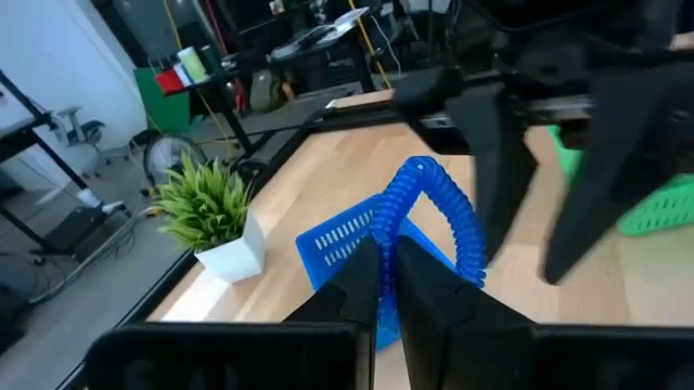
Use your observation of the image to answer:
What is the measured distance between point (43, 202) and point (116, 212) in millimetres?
1040

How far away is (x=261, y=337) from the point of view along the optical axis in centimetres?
3.5

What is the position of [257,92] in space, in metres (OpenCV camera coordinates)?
(-1.154, -1.329, 4.379)

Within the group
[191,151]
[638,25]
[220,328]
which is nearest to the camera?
[220,328]

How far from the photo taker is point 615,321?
274 mm

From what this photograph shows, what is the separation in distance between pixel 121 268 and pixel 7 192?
2.242 metres

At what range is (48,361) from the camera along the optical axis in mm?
1977

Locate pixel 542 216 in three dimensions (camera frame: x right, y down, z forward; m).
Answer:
(0.213, 0.019, 0.386)

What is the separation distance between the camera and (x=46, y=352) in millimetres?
2053

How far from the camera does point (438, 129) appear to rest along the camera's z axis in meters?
0.220

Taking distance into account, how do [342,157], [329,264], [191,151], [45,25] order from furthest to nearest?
[45,25], [191,151], [342,157], [329,264]

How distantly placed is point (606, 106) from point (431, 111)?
0.093 m

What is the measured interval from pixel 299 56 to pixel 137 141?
3.517 metres

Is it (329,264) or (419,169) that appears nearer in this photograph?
(419,169)

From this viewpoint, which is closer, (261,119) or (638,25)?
(638,25)

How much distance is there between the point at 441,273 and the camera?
0.263 ft

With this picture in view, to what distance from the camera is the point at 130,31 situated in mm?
4370

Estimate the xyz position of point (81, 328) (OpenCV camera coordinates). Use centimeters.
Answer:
(-164.2, 79.7, 212.9)

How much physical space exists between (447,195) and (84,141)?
5409 mm

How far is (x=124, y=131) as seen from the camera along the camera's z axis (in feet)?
15.186

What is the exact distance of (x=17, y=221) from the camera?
2966mm

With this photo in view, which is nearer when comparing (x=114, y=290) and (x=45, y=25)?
(x=114, y=290)

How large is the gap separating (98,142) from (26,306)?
249.0 centimetres
